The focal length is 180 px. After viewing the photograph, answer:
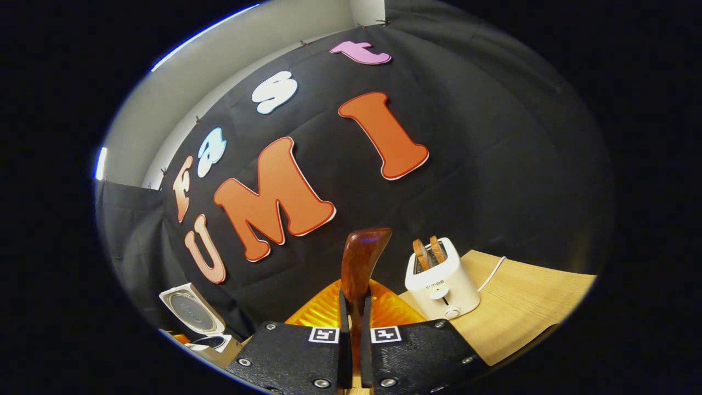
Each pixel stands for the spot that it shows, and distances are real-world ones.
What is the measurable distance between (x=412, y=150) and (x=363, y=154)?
144mm

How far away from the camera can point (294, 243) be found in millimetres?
492

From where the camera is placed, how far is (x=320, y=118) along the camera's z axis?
485 mm

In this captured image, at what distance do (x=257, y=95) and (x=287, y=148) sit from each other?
38.2 centimetres

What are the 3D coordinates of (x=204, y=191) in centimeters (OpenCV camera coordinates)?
(-60.9, -5.0, 52.6)

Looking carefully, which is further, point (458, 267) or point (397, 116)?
point (397, 116)

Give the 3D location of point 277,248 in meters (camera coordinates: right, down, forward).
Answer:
(-0.237, 0.163, 0.495)

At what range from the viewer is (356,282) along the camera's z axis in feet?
0.329

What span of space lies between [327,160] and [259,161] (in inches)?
8.93

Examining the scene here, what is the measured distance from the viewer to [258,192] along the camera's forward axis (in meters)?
0.491

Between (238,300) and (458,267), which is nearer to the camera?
(458,267)

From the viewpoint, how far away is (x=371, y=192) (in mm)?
477

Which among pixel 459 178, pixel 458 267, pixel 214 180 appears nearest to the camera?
pixel 458 267

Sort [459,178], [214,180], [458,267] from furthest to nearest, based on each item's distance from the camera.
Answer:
[214,180] → [459,178] → [458,267]

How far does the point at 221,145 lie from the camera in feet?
1.751

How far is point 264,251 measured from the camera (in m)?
0.495

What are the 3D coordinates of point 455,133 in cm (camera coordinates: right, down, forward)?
(32.8, -25.1, 45.6)

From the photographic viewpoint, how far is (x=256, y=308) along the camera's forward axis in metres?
0.495

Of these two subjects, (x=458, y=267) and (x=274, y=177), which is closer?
(x=458, y=267)

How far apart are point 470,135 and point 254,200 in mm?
727

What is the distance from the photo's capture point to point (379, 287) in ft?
0.378

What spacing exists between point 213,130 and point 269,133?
14.95 inches

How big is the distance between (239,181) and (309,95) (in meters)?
0.412
